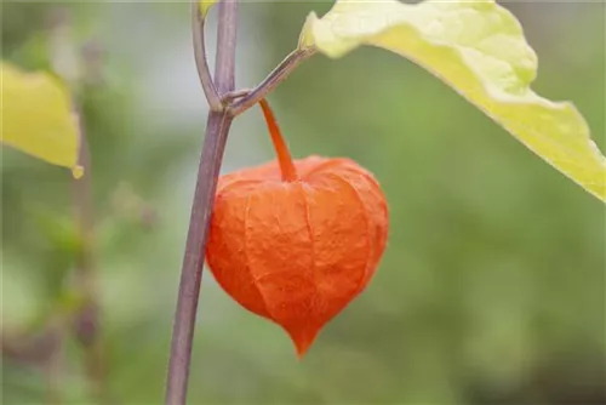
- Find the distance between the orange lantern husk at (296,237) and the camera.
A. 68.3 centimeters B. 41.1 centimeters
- B. 41.1 centimeters
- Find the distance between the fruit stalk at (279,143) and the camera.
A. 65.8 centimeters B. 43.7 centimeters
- B. 43.7 centimeters
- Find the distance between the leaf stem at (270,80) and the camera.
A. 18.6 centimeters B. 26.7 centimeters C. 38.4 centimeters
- C. 38.4 centimeters
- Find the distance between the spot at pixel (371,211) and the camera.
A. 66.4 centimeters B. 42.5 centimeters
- B. 42.5 centimeters
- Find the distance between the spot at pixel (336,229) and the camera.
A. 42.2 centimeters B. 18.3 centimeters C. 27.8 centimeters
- A. 42.2 centimeters
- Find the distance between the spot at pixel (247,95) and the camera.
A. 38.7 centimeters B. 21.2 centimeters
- A. 38.7 centimeters
